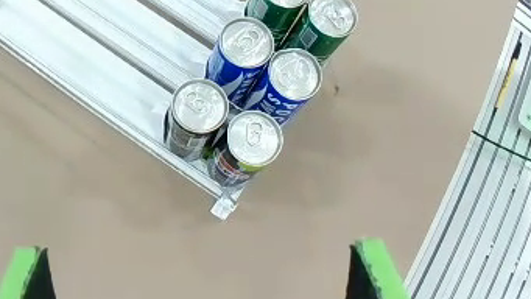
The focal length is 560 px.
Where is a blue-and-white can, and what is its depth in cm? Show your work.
Pixel: (242, 50)
Edge pixels: (216, 43), (261, 71)
Size in pixels = √((261 − 216)² + (71 − 43)²) = 53 px
Real size ≈ 4.8 cm
Depth = focal length × real size / size in pixels = 560 × 4.8 / 53 = 50.7 cm
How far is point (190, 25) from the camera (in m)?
0.659
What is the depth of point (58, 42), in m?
0.628
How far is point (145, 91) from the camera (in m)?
0.622
